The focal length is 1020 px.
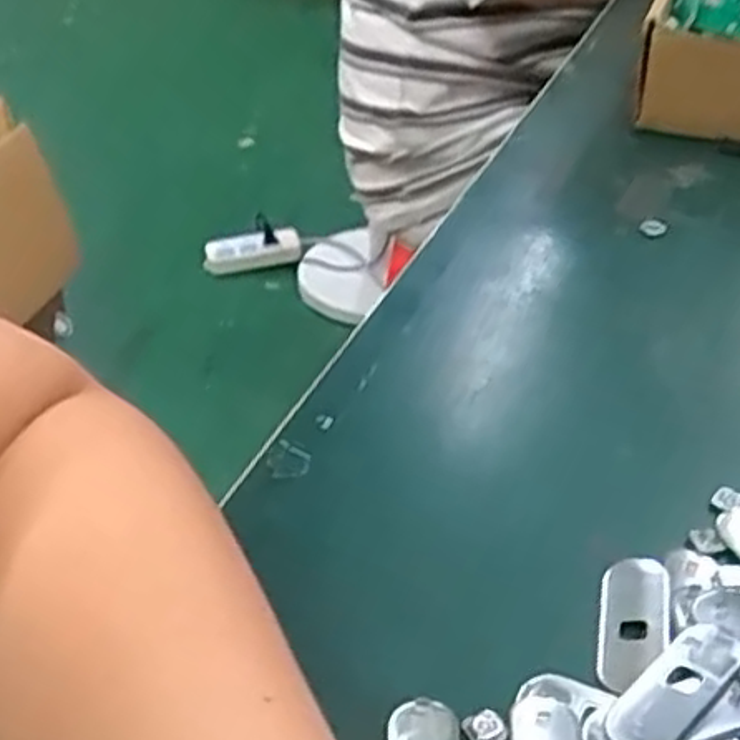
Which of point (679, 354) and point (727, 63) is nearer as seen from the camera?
point (679, 354)

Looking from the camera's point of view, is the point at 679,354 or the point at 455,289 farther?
the point at 455,289

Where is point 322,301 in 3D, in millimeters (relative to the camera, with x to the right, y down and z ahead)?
(-73, -101, 1611)

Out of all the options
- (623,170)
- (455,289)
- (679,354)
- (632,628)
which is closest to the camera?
(632,628)

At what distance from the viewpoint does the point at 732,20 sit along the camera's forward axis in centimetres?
51.2

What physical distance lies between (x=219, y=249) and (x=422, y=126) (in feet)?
2.850

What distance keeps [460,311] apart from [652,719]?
213 mm

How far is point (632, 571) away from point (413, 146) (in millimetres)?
661

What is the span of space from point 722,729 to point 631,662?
0.031 m

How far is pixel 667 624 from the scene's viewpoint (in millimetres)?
281

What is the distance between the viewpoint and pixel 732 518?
12.47 inches

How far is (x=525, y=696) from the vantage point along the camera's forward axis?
0.874 ft

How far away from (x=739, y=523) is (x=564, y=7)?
596 mm

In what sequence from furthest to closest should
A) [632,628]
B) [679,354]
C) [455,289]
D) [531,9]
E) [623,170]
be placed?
[531,9]
[623,170]
[455,289]
[679,354]
[632,628]

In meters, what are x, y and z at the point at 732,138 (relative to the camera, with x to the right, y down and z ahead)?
(0.181, -0.113, 0.527)

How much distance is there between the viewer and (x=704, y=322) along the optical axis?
1.309ft

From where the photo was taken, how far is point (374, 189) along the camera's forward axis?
97.6 cm

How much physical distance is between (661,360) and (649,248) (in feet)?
0.242

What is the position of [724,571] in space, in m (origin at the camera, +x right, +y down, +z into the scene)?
(0.107, 0.061, 0.299)

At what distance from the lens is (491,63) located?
87.3 centimetres

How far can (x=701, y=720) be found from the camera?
252 mm

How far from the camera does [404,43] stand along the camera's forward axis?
89.3 centimetres

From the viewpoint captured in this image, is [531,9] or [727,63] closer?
[727,63]
